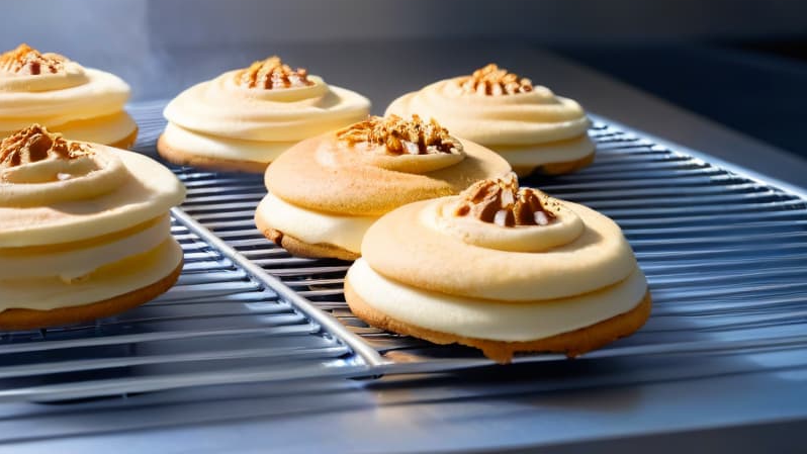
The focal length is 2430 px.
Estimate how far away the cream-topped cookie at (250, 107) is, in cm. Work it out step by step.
Edge pixels: (161, 157), (337, 86)
Actual size ~ 6.2 cm
Size in the image = sqrt((337 - 161)**2 + (157 - 86)**2) = 190 px
Distance from the camera = focal length * actual size / size in the image = 2430 * 6.2 / 190 = 79.3 cm
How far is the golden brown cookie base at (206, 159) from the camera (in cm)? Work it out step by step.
Edge pixels: (157, 145), (264, 171)
Actual size ~ 3.6 cm
Size in the image = sqrt((264 - 157)**2 + (171 - 145)**2) = 110 px
Distance from the camera = focal length * actual size / size in the image = 2430 * 3.6 / 110 = 79.5 cm
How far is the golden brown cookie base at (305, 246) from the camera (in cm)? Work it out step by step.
Edge pixels: (256, 226), (360, 255)
Actual size ~ 3.1 cm
Size in the image = sqrt((360 - 256)**2 + (255 - 226)**2) = 108 px
Distance from the camera = focal length * actual size / size in the image = 2430 * 3.1 / 108 = 69.8 cm
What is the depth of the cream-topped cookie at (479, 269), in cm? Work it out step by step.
Edge pixels: (367, 230), (651, 308)
Actual size ~ 7.9 cm
Size in the image = sqrt((651 - 367)**2 + (308 - 230)**2) = 295 px
Distance from the camera = focal length * actual size / size in the image = 2430 * 7.9 / 295 = 65.1 cm
